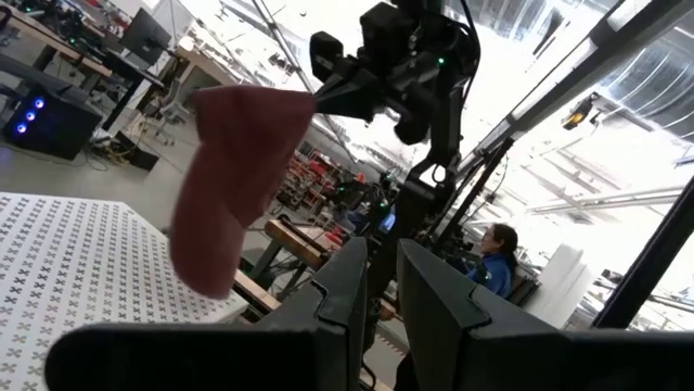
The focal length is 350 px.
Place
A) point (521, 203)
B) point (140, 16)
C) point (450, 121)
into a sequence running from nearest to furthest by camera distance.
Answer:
point (450, 121), point (140, 16), point (521, 203)

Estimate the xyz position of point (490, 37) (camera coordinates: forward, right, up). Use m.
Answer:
(2.820, 1.145, 1.301)

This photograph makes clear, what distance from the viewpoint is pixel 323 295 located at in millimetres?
69

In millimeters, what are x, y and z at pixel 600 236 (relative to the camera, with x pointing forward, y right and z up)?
(4062, 2935, -441)

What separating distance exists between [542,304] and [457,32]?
181.71 inches

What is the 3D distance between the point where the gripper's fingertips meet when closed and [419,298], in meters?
0.03

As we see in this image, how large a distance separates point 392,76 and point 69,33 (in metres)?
3.96

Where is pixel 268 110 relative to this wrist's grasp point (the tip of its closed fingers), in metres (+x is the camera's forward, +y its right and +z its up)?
(0.250, -0.093, 0.109)

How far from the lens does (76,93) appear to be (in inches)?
116.80

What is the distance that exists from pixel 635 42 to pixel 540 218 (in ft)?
11.13

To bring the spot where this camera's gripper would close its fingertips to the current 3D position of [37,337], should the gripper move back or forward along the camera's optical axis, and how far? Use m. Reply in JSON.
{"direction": "forward", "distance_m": 0.100}

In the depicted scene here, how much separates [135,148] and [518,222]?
4.79m

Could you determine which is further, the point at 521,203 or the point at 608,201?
the point at 521,203

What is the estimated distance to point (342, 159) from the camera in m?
4.97

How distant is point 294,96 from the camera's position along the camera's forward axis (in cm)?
37.2

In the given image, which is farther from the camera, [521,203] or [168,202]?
[521,203]

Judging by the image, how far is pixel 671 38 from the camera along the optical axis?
187.2cm

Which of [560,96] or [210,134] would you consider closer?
[210,134]

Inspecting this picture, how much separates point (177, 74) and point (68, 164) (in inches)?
91.75

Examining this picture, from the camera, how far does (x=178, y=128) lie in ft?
17.34

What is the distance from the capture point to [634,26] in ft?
5.04

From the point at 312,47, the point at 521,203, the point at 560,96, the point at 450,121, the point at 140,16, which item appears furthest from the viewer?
the point at 521,203

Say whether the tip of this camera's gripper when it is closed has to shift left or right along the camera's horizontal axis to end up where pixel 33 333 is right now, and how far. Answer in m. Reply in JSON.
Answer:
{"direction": "left", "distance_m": 0.201}

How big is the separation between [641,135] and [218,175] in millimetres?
3415

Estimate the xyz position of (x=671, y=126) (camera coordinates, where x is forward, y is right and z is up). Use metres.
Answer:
(2.090, 1.943, 0.433)

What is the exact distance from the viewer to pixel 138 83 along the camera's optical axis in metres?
3.61

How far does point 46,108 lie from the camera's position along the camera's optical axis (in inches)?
105.14
